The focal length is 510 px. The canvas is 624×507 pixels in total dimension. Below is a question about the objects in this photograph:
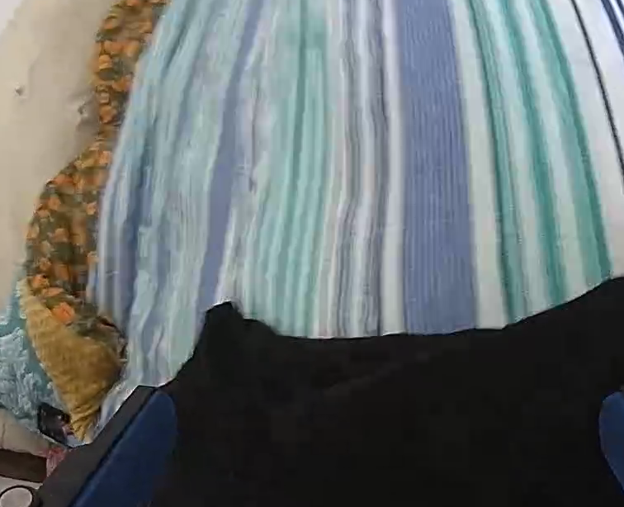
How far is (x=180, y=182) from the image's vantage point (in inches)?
27.22

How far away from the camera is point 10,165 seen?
108.8 centimetres

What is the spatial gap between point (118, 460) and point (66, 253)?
3.016 ft

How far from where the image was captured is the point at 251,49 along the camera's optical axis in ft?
1.983

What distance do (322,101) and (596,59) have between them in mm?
255

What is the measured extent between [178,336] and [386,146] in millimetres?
359

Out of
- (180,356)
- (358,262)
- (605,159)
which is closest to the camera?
(605,159)

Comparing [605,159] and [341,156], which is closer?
[605,159]

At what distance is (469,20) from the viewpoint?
0.874 feet

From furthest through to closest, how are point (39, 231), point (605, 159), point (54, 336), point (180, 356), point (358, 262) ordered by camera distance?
point (39, 231), point (54, 336), point (180, 356), point (358, 262), point (605, 159)

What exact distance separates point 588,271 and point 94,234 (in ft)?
2.935

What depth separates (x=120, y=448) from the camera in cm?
8.9

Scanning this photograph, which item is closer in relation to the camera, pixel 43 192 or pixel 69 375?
pixel 69 375

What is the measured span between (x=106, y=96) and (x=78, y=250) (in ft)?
1.412

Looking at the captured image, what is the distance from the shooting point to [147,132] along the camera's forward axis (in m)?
0.894

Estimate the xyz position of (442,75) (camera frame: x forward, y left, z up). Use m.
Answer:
(0.277, -0.074, 0.104)

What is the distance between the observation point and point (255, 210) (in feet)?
1.484

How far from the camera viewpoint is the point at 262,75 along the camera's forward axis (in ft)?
1.753

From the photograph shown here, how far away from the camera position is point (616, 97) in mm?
173

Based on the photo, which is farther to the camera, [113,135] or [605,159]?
[113,135]

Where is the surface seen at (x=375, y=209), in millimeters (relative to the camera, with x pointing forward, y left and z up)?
(303, -38, 27)

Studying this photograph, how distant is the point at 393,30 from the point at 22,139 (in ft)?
3.684

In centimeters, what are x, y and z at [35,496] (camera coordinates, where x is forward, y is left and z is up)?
(7.2, 5.0, -4.2)
